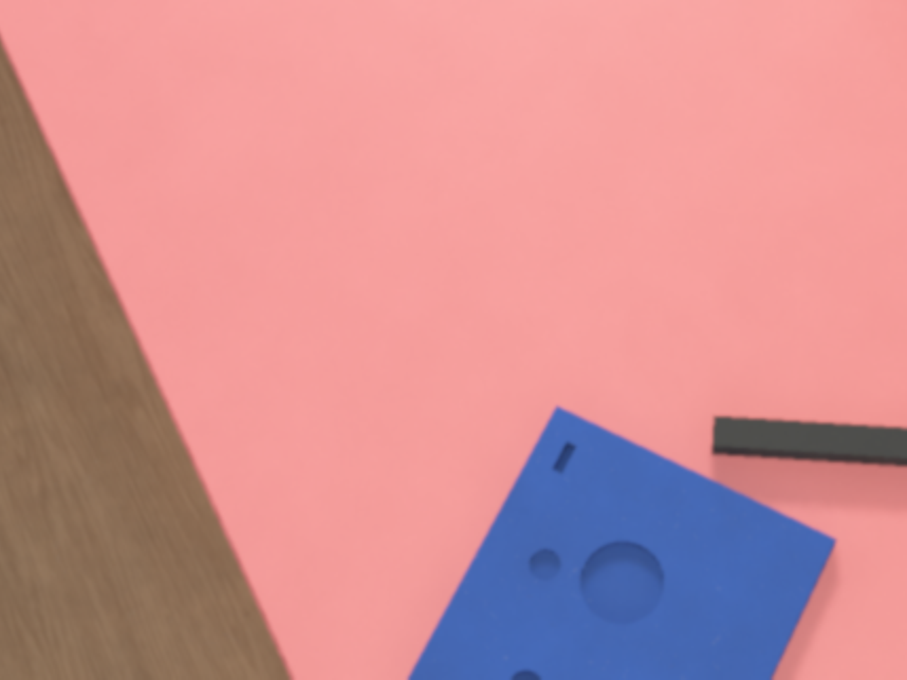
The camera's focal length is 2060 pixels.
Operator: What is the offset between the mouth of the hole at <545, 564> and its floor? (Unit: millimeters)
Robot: 4
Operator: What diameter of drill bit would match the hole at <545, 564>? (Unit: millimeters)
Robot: 15
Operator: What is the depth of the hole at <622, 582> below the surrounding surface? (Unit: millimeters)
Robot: 5
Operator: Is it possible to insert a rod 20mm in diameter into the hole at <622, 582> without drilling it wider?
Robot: Yes.
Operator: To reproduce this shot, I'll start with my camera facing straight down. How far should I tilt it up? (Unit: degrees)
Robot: 22
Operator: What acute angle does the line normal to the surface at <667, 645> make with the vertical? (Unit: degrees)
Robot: 0
